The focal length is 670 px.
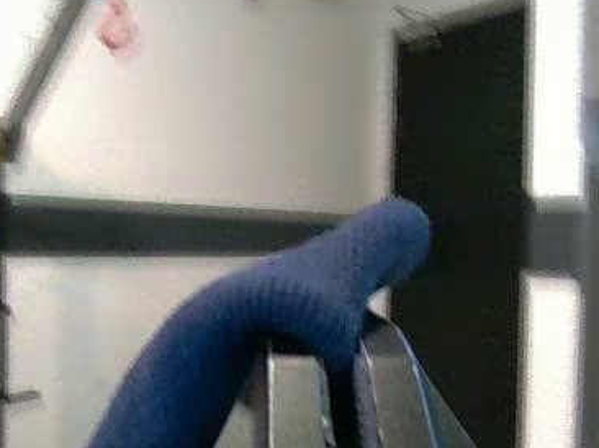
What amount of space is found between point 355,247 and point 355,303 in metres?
0.013

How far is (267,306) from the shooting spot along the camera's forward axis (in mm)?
84

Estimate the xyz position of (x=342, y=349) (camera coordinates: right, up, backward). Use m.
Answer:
(0.005, -0.015, -0.082)

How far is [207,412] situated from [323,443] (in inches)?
0.89

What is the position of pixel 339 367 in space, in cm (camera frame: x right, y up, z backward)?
(0.5, -1.8, -8.2)

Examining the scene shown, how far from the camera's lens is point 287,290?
0.276 ft

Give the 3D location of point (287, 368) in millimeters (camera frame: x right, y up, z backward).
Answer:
(-2, -17, -78)

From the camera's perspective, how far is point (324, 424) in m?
0.073

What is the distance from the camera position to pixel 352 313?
85 millimetres

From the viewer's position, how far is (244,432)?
0.073 meters

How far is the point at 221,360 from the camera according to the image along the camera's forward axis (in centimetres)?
8.6

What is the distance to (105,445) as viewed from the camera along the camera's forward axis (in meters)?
0.090

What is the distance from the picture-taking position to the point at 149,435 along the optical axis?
3.44 inches

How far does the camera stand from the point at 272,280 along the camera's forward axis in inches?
3.35
